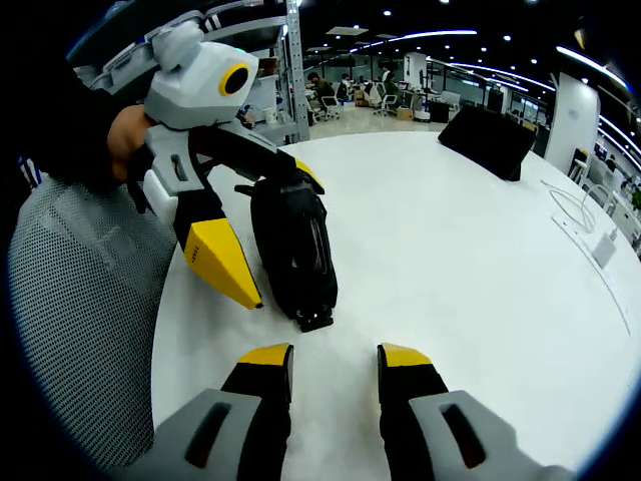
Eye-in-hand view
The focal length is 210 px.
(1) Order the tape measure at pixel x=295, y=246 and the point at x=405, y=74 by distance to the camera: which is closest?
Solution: the tape measure at pixel x=295, y=246
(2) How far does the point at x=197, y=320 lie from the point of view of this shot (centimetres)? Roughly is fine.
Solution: ~15 cm
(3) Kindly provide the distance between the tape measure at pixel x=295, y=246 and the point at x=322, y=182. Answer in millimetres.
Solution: ~204 mm
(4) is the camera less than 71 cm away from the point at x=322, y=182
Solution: yes
